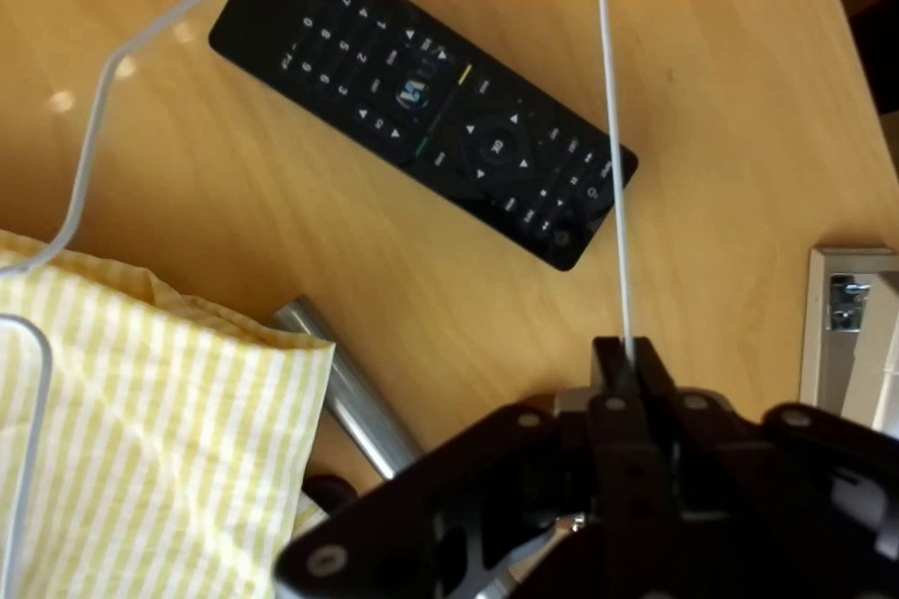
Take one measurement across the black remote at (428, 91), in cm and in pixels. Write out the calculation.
Physical size ≈ 5.6 cm
Edges: (384, 160), (463, 37)
Size in the image = sqrt((463 - 384)^2 + (160 - 37)^2) = 146 px
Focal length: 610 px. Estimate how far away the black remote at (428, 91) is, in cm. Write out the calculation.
Depth = focal length * physical size / size in the image = 610 * 5.6 / 146 = 23.4 cm
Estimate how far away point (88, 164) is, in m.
0.259
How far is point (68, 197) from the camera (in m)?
0.260
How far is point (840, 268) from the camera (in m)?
0.268
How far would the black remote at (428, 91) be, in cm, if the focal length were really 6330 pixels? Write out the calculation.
Depth = focal length * physical size / size in the image = 6330 * 5.6 / 146 = 242.8 cm
